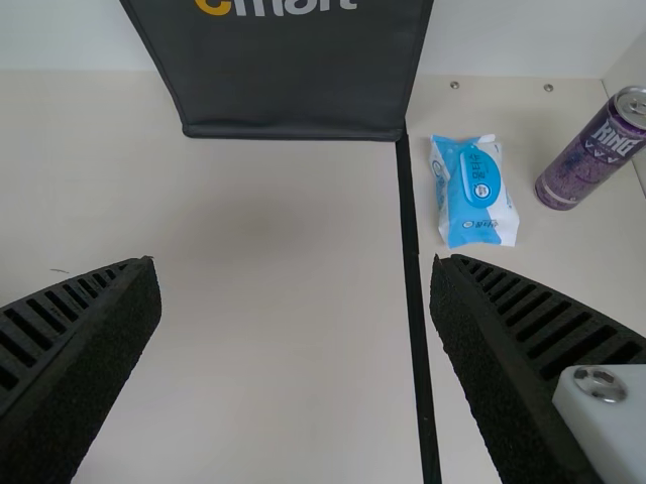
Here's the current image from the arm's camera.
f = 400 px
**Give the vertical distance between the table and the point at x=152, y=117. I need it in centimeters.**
0.0

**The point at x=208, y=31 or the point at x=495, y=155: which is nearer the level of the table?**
point at x=495, y=155

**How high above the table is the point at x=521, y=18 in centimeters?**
9.1

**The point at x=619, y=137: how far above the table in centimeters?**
13.5

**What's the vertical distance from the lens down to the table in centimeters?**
43.2

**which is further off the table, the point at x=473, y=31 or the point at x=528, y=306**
point at x=528, y=306

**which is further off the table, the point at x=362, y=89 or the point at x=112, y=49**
point at x=362, y=89

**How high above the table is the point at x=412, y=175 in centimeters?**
0.0

